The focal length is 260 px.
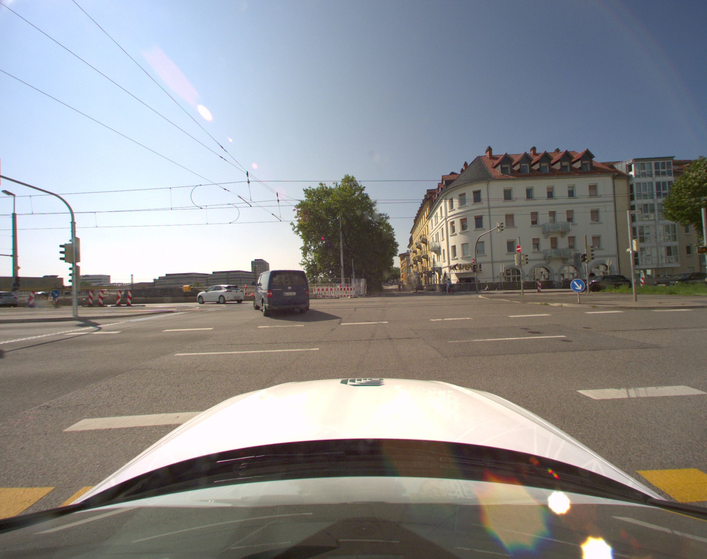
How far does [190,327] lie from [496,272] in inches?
1369

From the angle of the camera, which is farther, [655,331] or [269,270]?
[269,270]

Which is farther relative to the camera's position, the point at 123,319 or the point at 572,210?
the point at 572,210

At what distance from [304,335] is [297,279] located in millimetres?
4163

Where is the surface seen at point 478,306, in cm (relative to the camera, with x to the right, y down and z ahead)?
(567, 131, 1248)

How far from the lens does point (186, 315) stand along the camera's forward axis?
1189 cm

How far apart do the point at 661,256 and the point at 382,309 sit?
43290mm

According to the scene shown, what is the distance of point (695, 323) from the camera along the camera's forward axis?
24.8 ft

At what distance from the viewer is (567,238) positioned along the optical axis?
34375 millimetres

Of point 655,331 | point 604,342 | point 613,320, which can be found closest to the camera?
point 604,342

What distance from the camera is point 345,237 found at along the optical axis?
119ft

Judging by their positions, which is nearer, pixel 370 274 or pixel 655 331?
pixel 655 331

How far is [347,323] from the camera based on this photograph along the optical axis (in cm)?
905

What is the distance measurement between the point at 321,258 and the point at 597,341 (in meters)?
31.9

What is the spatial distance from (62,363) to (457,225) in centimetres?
3826

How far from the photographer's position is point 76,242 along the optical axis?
41.0ft

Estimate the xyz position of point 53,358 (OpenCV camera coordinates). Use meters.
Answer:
(-6.54, 1.69, 5.67)

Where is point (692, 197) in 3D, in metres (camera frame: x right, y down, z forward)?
(25.18, -5.97, 19.96)

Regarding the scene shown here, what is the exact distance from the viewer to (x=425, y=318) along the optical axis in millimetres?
9539

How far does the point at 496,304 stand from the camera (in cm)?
1286

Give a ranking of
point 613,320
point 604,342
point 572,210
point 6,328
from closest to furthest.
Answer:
point 604,342, point 613,320, point 6,328, point 572,210

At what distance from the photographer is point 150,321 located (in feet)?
34.3

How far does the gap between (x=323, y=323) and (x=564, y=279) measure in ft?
106
